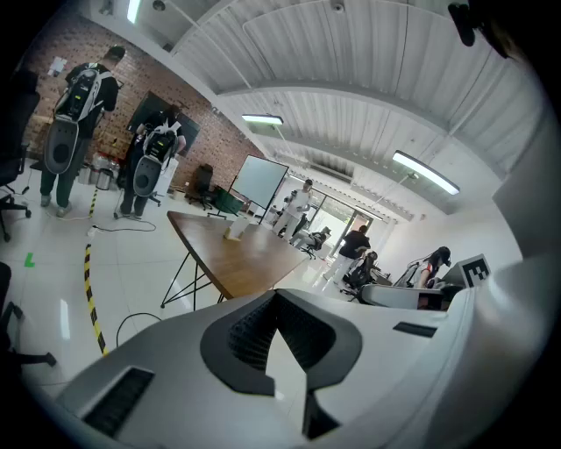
point [251, 159] range from camera - 282 cm
point [363, 114] range from camera - 157 cm
point [318, 245] range from camera - 414 cm
point [385, 196] range from camera - 367 cm
point [182, 204] range from camera - 263 cm
point [308, 109] range from camera - 213 cm
point [223, 148] depth (from camera) - 342 cm
